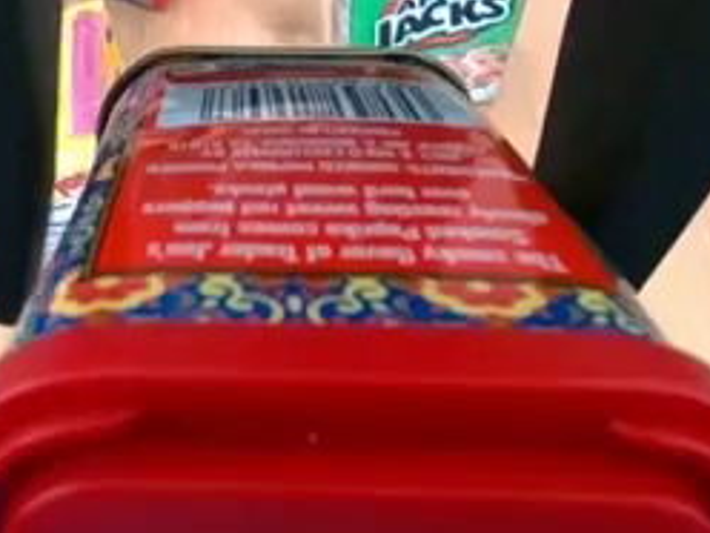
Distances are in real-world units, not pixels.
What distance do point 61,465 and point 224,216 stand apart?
0.93 inches

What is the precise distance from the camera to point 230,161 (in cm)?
7.3

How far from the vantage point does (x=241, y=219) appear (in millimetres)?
63

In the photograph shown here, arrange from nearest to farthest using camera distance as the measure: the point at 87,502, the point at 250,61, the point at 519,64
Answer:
1. the point at 87,502
2. the point at 250,61
3. the point at 519,64

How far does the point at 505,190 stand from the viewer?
0.237ft

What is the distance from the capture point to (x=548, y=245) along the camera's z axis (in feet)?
0.21

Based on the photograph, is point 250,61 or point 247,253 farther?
point 250,61

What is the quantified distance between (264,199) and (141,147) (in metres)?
0.02

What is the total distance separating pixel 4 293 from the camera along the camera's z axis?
9.7cm

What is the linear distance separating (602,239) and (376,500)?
6.4cm

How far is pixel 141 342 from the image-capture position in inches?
1.87

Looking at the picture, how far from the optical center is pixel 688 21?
96 mm

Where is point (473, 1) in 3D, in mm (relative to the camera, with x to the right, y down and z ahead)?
(45, -107, 398)

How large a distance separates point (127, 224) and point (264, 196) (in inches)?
0.42

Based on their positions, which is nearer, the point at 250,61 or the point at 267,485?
the point at 267,485

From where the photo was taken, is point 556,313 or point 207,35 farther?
point 207,35

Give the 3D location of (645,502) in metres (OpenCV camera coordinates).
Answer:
(0.014, 0.012, 0.048)

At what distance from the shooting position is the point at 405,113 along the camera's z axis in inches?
3.44

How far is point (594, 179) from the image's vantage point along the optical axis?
0.348 ft

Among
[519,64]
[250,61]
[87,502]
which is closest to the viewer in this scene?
[87,502]

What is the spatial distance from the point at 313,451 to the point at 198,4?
0.48 m

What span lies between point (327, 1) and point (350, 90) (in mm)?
422

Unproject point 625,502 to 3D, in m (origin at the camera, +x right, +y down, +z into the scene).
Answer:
(0.013, 0.012, 0.048)
